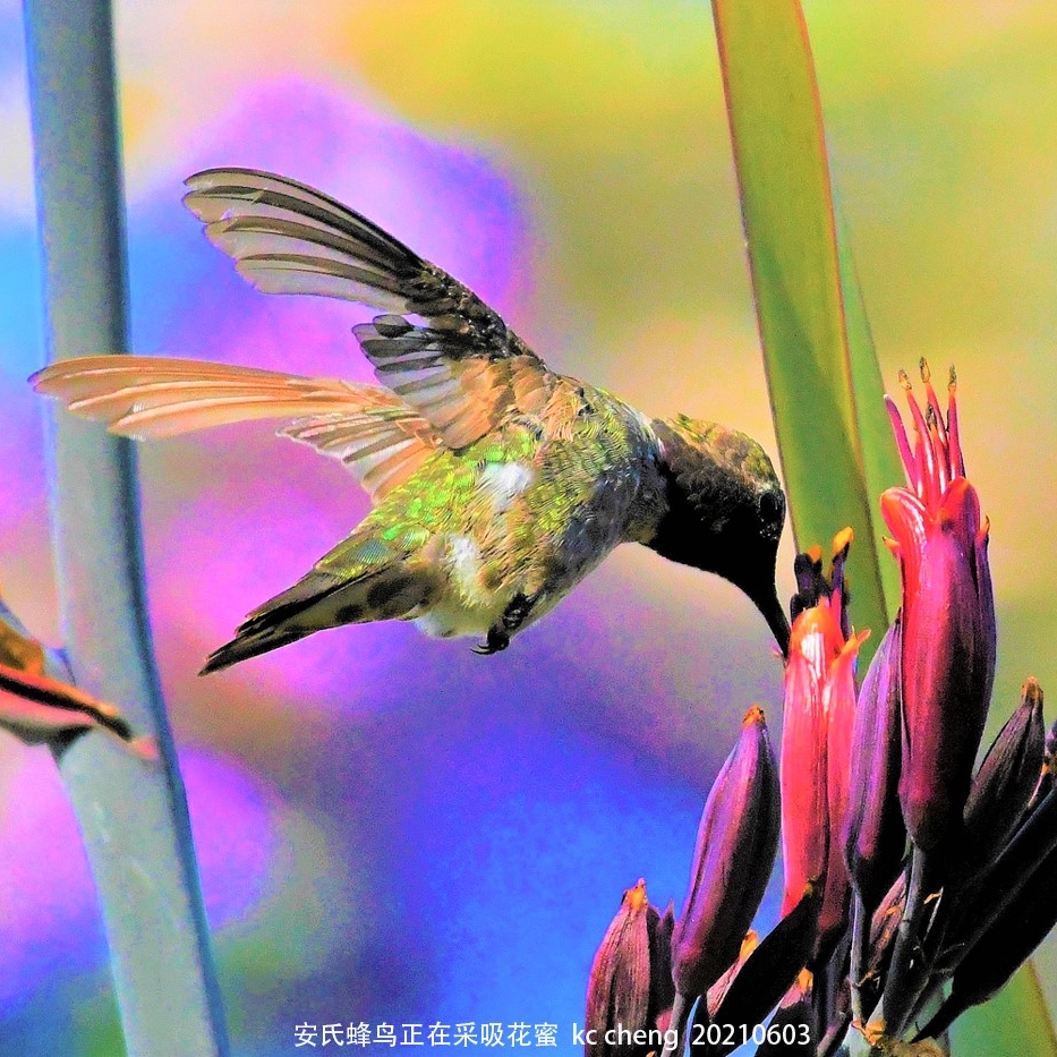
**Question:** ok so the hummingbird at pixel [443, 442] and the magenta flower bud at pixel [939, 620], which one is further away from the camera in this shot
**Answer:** hummingbird

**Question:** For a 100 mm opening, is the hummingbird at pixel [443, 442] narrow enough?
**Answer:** Yep.

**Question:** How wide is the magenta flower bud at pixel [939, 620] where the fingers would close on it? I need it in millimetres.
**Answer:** 10

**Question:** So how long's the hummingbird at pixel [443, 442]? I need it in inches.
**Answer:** 4.3

